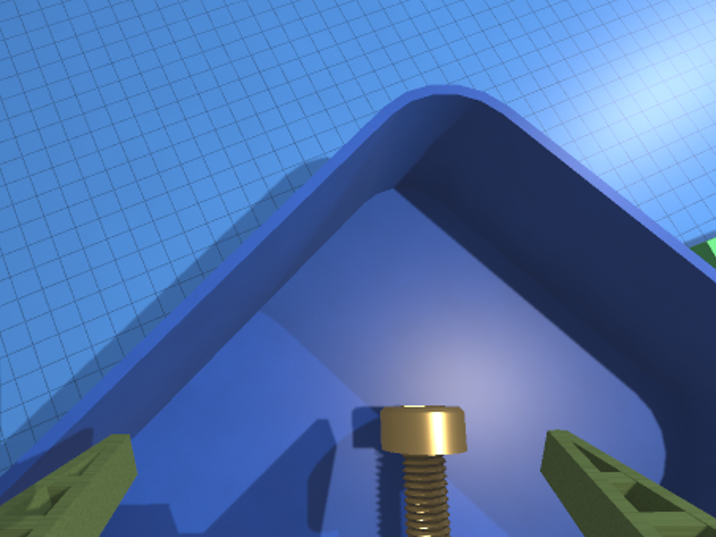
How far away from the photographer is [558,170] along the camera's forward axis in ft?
0.566

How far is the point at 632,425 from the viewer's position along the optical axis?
0.708 ft

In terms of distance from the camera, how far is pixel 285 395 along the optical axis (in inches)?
7.72

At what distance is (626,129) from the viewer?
0.908 ft

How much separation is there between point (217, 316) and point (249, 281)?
0.063ft

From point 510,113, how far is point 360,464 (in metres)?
0.169

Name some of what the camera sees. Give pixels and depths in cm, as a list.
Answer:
- bolt (426, 485): 16.9 cm
- bin (423, 314): 21.9 cm

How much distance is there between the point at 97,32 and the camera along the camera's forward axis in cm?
25.0

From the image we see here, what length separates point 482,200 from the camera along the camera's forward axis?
216 mm

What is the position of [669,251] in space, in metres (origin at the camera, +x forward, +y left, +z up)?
(0.164, -0.116, 0.005)

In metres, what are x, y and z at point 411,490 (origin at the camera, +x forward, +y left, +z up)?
(0.170, -0.023, -0.098)

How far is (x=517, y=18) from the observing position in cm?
29.3

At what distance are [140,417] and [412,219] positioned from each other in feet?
0.565

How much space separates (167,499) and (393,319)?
0.469 feet

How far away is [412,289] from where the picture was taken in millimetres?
223
